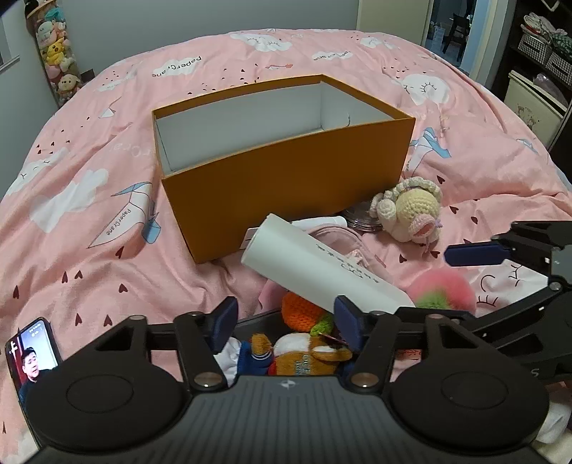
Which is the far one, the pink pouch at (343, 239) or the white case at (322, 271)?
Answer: the pink pouch
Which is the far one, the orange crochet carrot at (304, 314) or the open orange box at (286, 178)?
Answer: the open orange box
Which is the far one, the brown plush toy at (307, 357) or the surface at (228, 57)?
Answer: the surface at (228, 57)
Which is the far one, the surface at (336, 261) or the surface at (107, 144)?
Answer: the surface at (107, 144)
